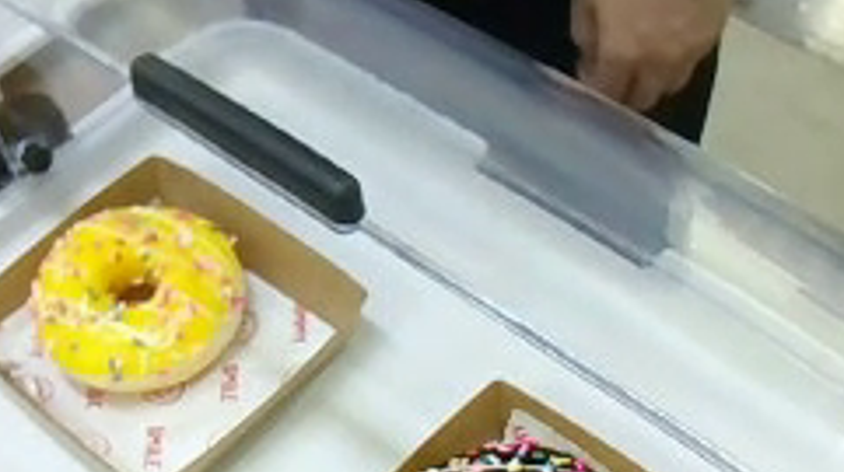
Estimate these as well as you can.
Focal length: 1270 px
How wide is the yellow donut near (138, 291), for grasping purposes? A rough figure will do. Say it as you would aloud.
Ninety-six millimetres

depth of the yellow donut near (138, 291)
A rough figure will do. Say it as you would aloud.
Five hundred fifty-nine millimetres

